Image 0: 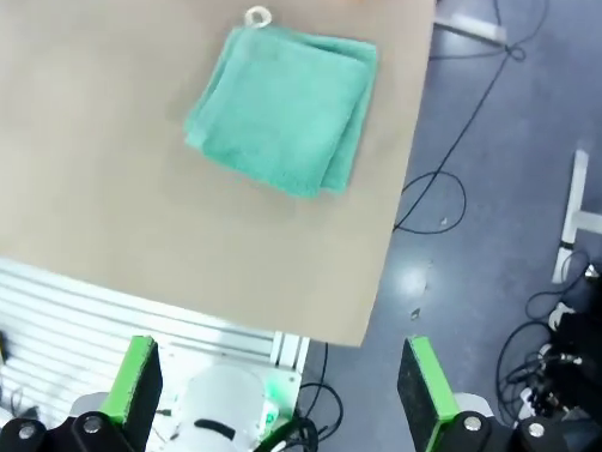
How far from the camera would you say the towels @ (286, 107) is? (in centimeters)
about 50.3cm
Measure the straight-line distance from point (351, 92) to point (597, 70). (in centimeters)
about 149.6cm
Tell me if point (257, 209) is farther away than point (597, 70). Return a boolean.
false
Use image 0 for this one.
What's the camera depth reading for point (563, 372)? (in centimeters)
about 129.3cm
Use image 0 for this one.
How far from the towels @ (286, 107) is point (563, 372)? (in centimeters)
about 140.9cm
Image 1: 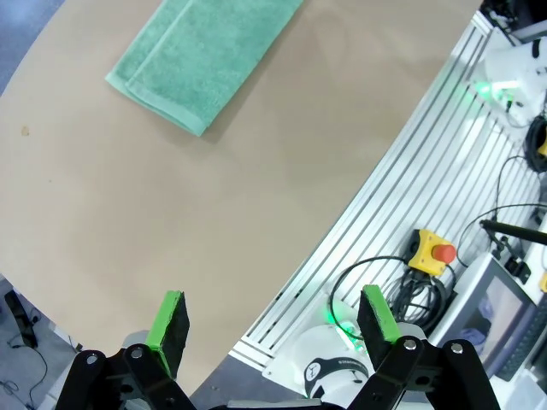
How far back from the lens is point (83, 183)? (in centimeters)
about 41.2cm
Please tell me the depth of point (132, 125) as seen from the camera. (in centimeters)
about 40.9cm
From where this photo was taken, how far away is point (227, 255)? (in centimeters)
about 45.0cm
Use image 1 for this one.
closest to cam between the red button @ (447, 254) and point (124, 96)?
point (124, 96)
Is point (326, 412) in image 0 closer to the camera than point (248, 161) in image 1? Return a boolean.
false
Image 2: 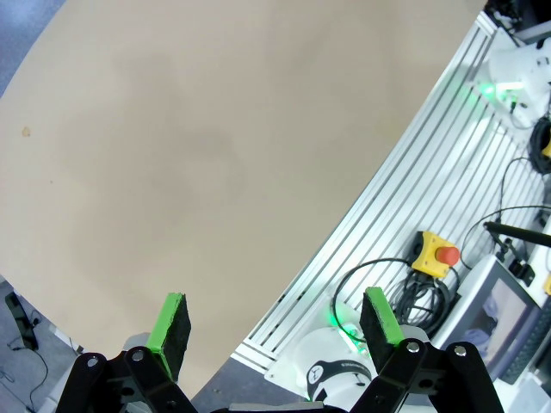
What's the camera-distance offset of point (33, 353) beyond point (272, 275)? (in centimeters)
about 84.4cm
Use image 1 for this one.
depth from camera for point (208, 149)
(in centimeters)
about 42.6cm
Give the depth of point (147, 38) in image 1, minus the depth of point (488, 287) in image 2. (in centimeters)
-21.3cm
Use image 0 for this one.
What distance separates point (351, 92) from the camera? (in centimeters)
about 49.6cm
